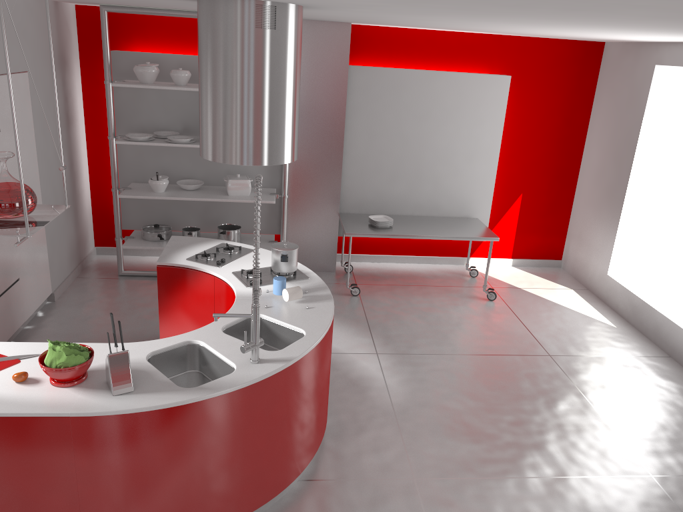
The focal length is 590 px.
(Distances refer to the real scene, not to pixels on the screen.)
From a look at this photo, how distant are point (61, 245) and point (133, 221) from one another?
0.83 metres

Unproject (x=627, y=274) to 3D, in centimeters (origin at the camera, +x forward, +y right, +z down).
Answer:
(623, 301, 19)

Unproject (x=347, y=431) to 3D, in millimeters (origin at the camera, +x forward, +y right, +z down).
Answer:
(3894, 42, 1157)

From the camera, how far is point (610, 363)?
501cm

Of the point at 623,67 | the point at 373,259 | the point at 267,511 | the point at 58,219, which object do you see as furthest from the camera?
the point at 373,259

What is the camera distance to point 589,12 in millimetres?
2679

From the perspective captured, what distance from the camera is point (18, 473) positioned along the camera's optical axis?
254cm

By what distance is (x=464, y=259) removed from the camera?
279 inches

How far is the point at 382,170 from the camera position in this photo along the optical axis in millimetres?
6329

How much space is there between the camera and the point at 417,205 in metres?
6.50

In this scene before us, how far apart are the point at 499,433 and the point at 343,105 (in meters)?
3.54

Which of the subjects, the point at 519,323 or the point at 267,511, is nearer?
the point at 267,511

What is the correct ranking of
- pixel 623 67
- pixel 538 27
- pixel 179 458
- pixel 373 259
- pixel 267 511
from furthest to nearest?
pixel 373 259 → pixel 623 67 → pixel 538 27 → pixel 267 511 → pixel 179 458

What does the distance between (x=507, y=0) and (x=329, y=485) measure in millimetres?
2670

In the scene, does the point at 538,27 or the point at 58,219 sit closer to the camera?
the point at 538,27

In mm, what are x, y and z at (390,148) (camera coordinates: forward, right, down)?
(6255, 518, -1139)

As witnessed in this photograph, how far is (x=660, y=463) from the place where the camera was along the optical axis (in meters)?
3.79

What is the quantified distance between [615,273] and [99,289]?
5269mm

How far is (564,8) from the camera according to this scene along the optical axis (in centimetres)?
256

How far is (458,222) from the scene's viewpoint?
20.8ft

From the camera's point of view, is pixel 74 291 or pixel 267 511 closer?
pixel 267 511

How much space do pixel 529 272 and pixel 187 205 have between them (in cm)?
400

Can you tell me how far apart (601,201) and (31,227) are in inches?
225
